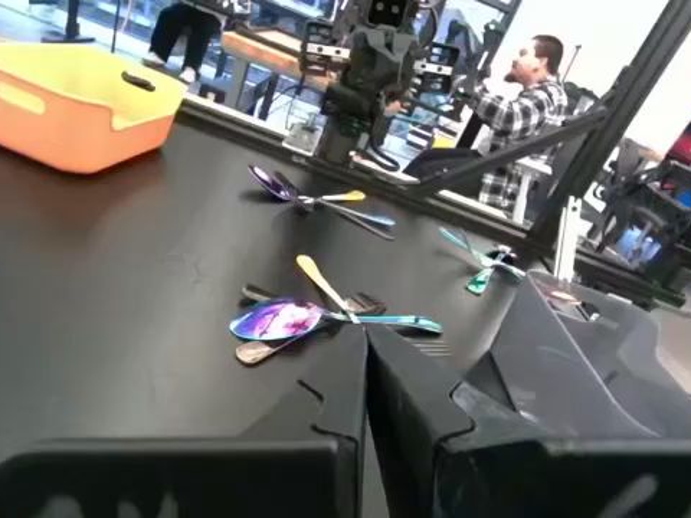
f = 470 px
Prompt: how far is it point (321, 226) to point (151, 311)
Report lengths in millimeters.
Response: Approx. 270 mm

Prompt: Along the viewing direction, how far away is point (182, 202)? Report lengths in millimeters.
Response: Approx. 474 mm

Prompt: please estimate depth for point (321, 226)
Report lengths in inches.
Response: Approx. 21.9 in

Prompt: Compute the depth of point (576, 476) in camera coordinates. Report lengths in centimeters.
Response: Approx. 3.6 cm

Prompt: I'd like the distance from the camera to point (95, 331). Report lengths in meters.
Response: Approx. 0.283 m

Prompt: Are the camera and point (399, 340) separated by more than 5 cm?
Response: Yes

